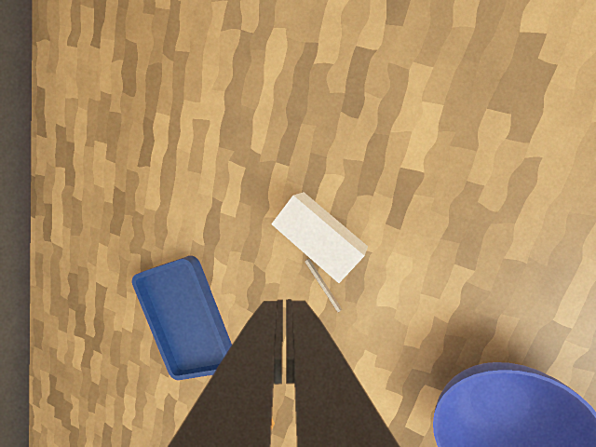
how much do i slide the jaws over and up or down so they're lined up on the bowl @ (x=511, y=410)
I need it in centimetres. Round it. -> Move the gripper 23 centimeters to the right and 19 centimeters down.
In the gripper's own frame, what is the left/right and up/down move toward the tray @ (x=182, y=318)? I need it in centimetres. Round it. -> Jog 15 centimeters to the left and 15 centimeters down.
To get my fingers lined up with point (x=182, y=205), which way and how far do I move sideways? I need it in centimetres. Round it. -> That's 14 centimeters to the left.
Quick check: the block @ (x=319, y=236) or the driver bit, which is closer to the claw? -> The block is nearer.
Looking at the image, how far left or right of the fingertips is point (x=494, y=299)? I need it in centimetres. Round it. -> Best guess: 21 centimeters to the right.
How much further along its pointing direction must the tool tip go to reach the level of the bowl? I need it in centimetres. Round it. -> Something like 15 centimeters.
sideways offset point (x=576, y=199) vs gripper
I need it in centimetres. Round it. -> For point (x=576, y=199): 26 centimeters to the right.
How much further along its pointing direction must the tool tip go to reach the level of the tray? I need it in centimetres. Round it. -> It's 29 centimeters.
